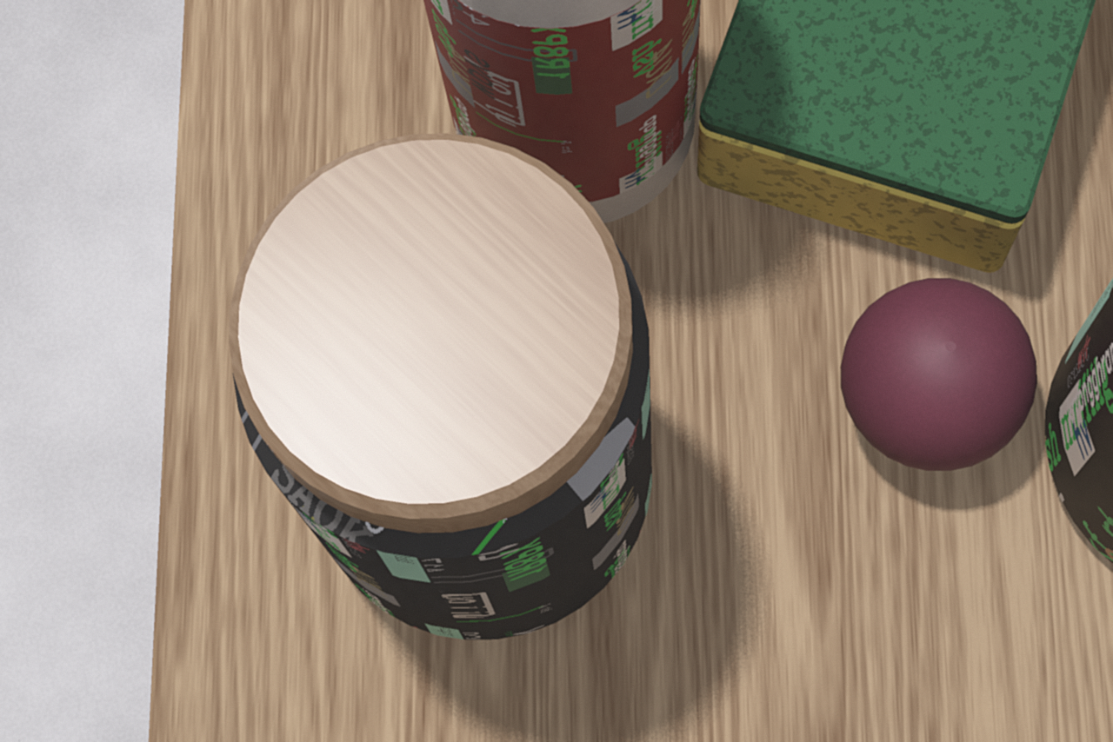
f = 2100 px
Q1. The jar at pixel <449, 381> is how far from the camera? Give it in centimeters. No need to be exact. Return JSON.
A1. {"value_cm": 34}

Q2. Need depth of the ball at pixel <938, 374> from the camera. Give it in centimeters. No need to be exact. Return JSON.
A2. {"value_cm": 41}

Q3. distance from camera to the surface at <526, 43>? Give it in centimeters. No need to be exact. Return JSON.
A3. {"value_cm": 37}

Q4. Find the depth of the surface at <1034, 49>. Give it in centimeters. No need to be exact. Return JSON.
A4. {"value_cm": 43}

